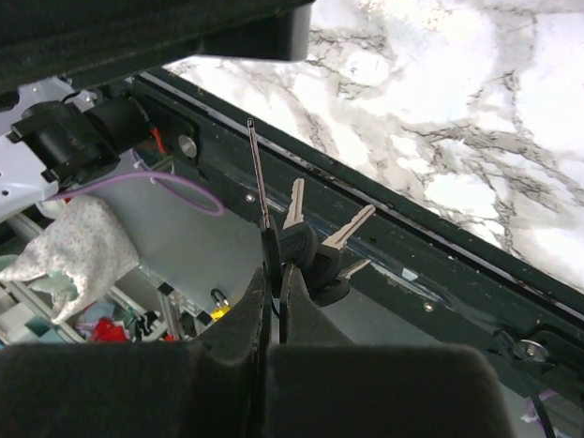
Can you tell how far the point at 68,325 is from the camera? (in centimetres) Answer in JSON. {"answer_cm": 198.8}
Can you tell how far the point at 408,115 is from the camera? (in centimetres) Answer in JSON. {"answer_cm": 28.1}
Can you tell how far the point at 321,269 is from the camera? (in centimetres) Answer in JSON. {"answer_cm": 15.1}
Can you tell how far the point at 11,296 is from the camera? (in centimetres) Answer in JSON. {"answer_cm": 206.8}
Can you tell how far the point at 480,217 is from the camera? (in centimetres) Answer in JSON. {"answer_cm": 29.8}
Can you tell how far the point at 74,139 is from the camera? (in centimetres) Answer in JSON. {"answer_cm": 39.0}
